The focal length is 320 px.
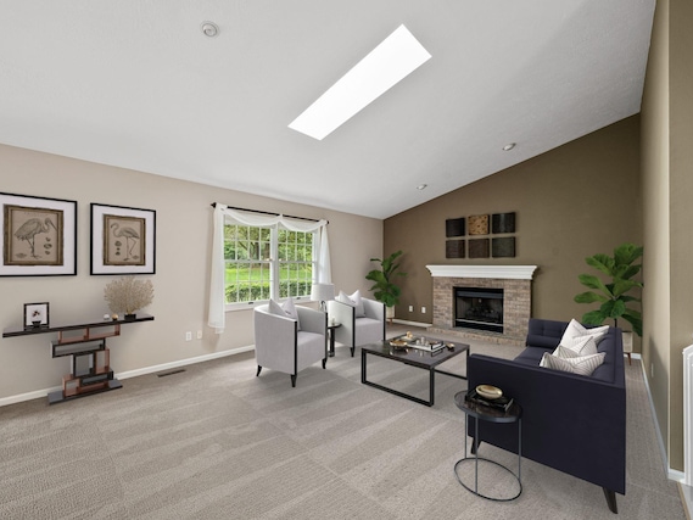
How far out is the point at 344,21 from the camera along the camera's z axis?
7.51 ft

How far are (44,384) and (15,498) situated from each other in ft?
5.93

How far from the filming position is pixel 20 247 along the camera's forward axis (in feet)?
9.99

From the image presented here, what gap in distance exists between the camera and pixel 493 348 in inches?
209

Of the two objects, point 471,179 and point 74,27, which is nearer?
point 74,27

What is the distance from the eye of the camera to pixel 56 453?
2.27 meters

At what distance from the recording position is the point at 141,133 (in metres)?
3.13

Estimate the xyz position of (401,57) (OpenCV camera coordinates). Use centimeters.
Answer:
(49, -182, 291)

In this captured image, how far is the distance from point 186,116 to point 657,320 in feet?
15.1

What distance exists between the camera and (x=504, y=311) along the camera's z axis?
590 cm

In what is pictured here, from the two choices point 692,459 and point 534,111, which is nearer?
point 692,459

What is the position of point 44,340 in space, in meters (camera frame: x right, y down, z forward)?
(-3.13, 0.83, 3.22)

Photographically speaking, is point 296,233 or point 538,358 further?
point 296,233

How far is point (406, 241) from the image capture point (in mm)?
7324

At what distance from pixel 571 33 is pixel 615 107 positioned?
94.0 inches

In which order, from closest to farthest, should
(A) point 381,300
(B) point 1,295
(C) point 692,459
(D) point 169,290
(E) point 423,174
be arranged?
(C) point 692,459, (B) point 1,295, (D) point 169,290, (E) point 423,174, (A) point 381,300

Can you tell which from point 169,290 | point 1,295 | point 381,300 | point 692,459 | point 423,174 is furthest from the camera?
point 381,300

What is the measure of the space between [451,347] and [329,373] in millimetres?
1488

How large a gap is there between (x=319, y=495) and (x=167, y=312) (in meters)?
3.13

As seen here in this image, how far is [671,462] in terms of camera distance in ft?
6.97

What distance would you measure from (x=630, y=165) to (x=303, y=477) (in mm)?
6045

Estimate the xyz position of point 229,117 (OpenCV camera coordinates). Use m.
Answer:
(-1.15, -1.40, 3.11)

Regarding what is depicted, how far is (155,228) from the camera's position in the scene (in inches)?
156
